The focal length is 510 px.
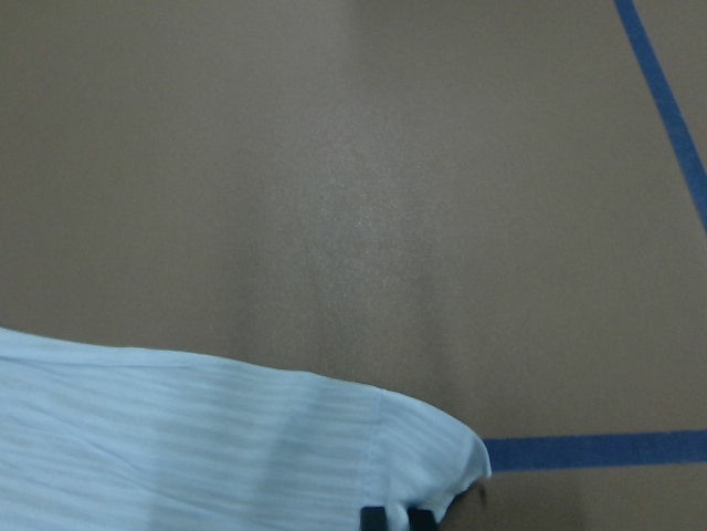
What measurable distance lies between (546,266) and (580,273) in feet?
0.044

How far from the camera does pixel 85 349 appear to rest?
18.7cm

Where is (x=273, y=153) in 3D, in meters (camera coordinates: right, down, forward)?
(-0.037, -0.050, 0.229)

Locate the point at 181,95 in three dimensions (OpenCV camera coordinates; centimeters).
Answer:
(-8.3, -8.0, 24.4)

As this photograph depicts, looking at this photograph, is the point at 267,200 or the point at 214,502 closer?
the point at 214,502

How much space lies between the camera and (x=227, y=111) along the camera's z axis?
0.240 metres

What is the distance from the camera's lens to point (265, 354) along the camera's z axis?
18.7 cm

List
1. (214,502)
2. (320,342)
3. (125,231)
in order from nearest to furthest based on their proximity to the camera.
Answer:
(214,502) → (320,342) → (125,231)

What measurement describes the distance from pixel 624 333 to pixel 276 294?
132mm

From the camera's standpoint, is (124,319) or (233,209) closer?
(124,319)

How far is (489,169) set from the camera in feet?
0.737

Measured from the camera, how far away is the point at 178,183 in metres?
0.221

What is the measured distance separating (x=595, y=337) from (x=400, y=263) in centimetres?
7.8

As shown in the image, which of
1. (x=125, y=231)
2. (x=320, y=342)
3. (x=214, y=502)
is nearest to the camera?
(x=214, y=502)

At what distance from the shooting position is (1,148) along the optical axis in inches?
9.04

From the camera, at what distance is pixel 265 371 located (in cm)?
18.2

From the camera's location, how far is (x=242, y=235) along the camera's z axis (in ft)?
0.688

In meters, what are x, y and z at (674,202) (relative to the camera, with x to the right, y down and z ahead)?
(0.136, -0.026, 0.217)

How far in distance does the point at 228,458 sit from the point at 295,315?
55 millimetres

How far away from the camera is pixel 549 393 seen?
180 mm

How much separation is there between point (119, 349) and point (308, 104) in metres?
0.136

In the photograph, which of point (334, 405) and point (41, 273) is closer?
point (334, 405)

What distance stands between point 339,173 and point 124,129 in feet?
0.336
